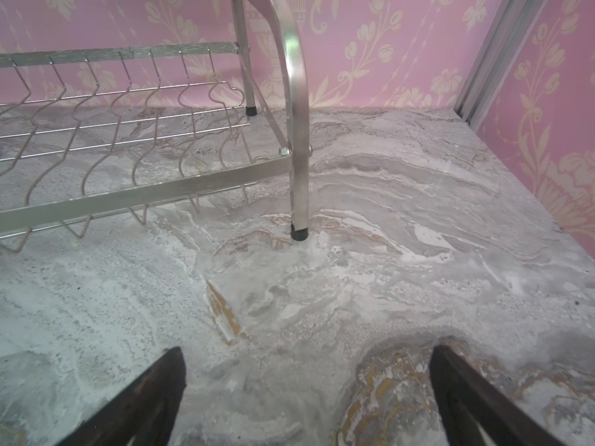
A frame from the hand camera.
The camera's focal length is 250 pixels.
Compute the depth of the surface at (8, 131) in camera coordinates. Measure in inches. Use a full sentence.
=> The z-distance from the camera to the surface at (8, 131) is 13.2 inches.
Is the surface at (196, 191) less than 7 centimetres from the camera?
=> no
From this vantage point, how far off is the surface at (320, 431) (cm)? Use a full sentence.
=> Measured from the camera, the surface at (320, 431) is 14.1 centimetres away.
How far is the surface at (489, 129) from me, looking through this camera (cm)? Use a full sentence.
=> The camera is separated from the surface at (489, 129) by 39.4 centimetres.
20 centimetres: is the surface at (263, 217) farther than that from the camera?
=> yes
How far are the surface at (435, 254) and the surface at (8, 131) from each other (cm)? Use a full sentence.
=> The surface at (435, 254) and the surface at (8, 131) are 52.7 centimetres apart.
